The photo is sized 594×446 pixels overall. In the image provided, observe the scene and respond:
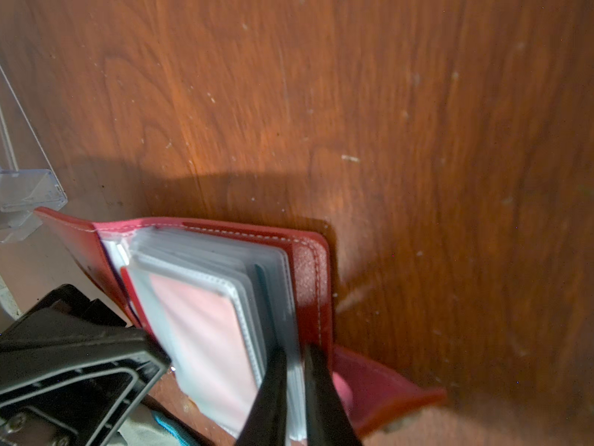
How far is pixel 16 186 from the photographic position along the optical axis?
17.4 centimetres

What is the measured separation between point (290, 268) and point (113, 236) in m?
0.078

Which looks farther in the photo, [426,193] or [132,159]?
[132,159]

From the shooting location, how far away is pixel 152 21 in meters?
0.084

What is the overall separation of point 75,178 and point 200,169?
122mm

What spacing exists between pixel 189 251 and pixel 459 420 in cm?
9.9

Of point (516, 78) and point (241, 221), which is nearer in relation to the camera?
point (516, 78)

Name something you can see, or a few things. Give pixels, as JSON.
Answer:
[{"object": "clear acrylic stand", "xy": [1, 185]}, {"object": "clear sleeve", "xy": [201, 335]}]

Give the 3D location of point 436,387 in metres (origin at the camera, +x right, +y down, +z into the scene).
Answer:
(0.043, 0.047, 0.078)

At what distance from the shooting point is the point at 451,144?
0.055 meters

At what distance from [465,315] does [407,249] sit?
2.1 cm

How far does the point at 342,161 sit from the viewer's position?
2.68 inches

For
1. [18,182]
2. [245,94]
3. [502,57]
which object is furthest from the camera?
[18,182]

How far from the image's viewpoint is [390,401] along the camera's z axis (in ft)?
0.260

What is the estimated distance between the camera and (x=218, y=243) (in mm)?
88

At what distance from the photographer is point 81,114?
5.09 inches

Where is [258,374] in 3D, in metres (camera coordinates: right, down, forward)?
(-0.013, 0.047, 0.083)

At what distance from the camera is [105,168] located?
0.443ft
